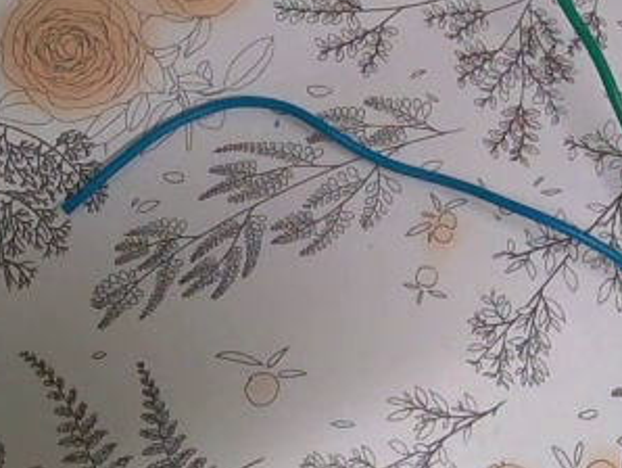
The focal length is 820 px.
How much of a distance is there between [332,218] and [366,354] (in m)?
0.04

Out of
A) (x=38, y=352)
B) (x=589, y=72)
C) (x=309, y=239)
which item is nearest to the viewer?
(x=38, y=352)

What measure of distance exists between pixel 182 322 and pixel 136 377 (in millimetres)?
17

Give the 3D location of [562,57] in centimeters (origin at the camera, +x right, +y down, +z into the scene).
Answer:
(7.3, -5.2, 24.4)

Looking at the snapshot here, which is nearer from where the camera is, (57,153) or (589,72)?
(57,153)

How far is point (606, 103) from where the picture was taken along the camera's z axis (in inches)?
9.56

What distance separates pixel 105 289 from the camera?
0.662 feet

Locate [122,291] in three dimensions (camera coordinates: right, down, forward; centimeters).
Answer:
(-4.7, 1.4, 20.3)

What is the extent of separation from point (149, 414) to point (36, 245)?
5.0 centimetres

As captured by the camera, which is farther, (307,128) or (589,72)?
(589,72)

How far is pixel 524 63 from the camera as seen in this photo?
0.24 metres

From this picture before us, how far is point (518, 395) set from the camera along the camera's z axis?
21.8 cm

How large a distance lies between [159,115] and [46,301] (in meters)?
0.06

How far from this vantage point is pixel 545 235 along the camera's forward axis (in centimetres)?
23.0

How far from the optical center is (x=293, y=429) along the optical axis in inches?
8.04

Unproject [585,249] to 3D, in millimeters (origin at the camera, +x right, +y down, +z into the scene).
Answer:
(73, 4, 231)

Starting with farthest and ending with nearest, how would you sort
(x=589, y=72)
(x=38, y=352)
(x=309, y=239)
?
(x=589, y=72) > (x=309, y=239) > (x=38, y=352)

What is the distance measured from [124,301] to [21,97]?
0.201 feet

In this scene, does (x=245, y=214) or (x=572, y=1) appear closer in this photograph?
(x=245, y=214)

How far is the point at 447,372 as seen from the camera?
0.22 metres

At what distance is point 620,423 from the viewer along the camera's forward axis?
0.22 meters

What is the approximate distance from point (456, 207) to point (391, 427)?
0.06 m

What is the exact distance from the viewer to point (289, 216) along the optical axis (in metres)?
0.22
